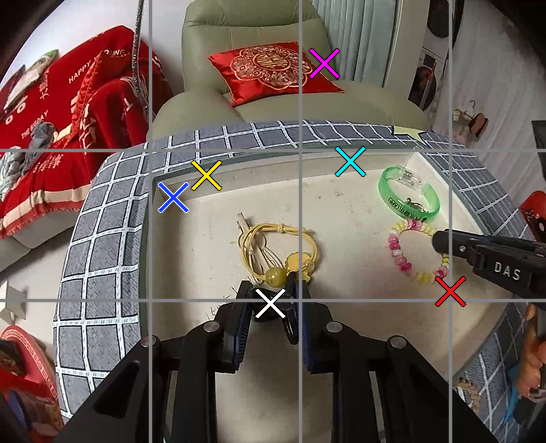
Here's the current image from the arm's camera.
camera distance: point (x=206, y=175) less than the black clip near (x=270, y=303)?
no
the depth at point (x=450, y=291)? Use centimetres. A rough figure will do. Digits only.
13
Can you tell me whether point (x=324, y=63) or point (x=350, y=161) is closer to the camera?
point (x=350, y=161)
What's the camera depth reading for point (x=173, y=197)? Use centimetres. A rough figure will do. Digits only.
17
